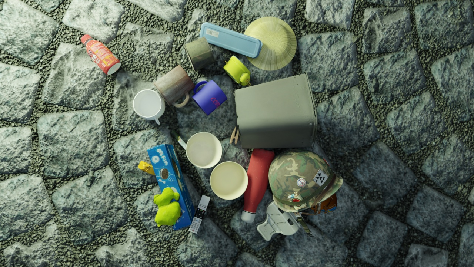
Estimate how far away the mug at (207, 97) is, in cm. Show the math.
Edges: (198, 82), (218, 107)
Physical size parallel to the image plane: about 10.2 cm
Apparent size = sqrt((218 - 198)^2 + (107 - 82)^2) = 32 px
Focal length: about 340 px
Distance from the camera = focal length * physical size / apparent size = 340 * 10.2 / 32 = 108.4 cm
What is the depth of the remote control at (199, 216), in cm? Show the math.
Edges: (206, 196), (192, 232)
Physical size parallel to the image plane: about 12.7 cm
Apparent size = sqrt((206 - 192)^2 + (232 - 196)^2) = 39 px
Distance from the camera = focal length * physical size / apparent size = 340 * 12.7 / 39 = 110.7 cm
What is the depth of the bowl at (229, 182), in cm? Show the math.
Edges: (229, 161), (229, 199)
Physical size parallel to the image plane: about 12.4 cm
Apparent size = 199 - 161 = 38 px
Distance from the camera = focal length * physical size / apparent size = 340 * 12.4 / 38 = 110.9 cm
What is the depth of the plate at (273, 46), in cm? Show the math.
Edges: (270, 16), (270, 70)
Physical size parallel to the image plane: about 18.0 cm
Apparent size = 70 - 16 = 54 px
Distance from the camera = focal length * physical size / apparent size = 340 * 18.0 / 54 = 113.3 cm
